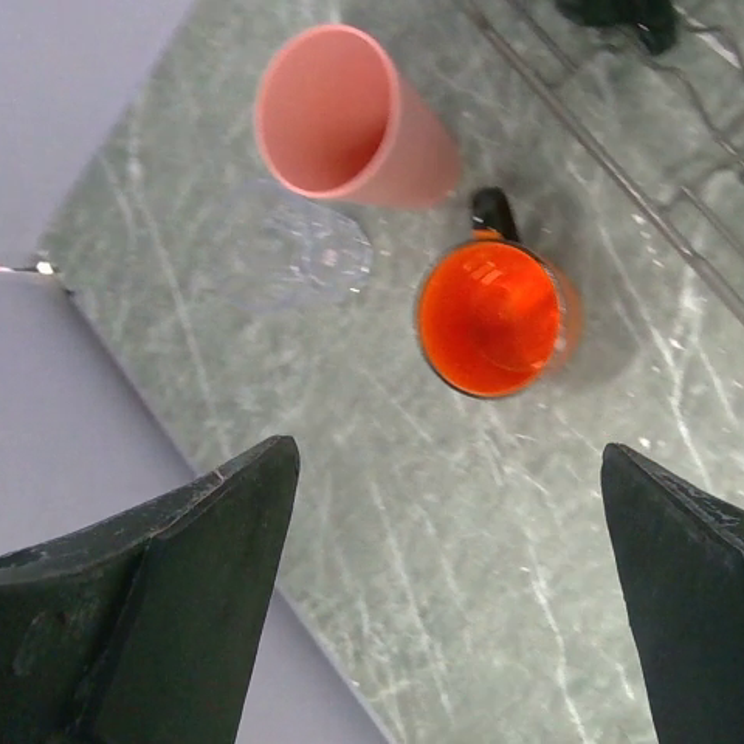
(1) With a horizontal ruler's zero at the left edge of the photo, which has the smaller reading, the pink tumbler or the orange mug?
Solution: the pink tumbler
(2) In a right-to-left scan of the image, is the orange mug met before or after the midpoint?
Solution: before
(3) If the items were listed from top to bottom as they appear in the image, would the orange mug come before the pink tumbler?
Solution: no
